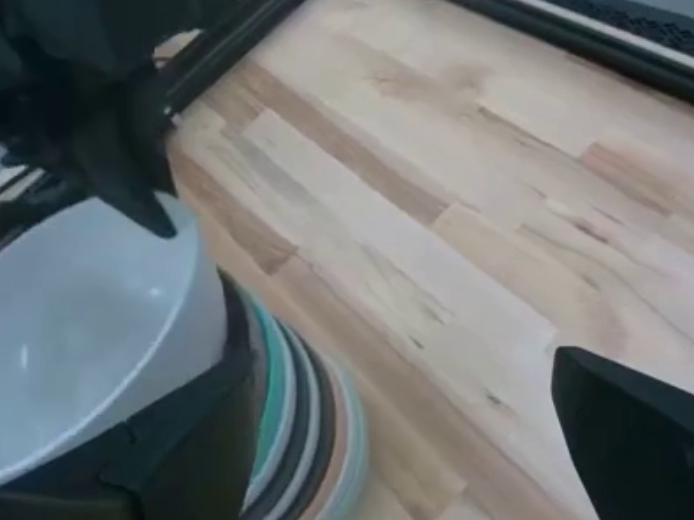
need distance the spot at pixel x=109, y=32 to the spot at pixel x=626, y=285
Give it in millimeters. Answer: Approx. 387 millimeters
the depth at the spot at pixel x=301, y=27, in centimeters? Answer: Approx. 72.5 centimeters
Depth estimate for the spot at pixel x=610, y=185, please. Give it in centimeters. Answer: Approx. 47.3 centimeters
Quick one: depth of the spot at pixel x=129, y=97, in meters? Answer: Approx. 0.253 meters
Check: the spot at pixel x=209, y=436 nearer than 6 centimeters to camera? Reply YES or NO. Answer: NO
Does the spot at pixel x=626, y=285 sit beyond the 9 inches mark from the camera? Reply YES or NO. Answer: YES
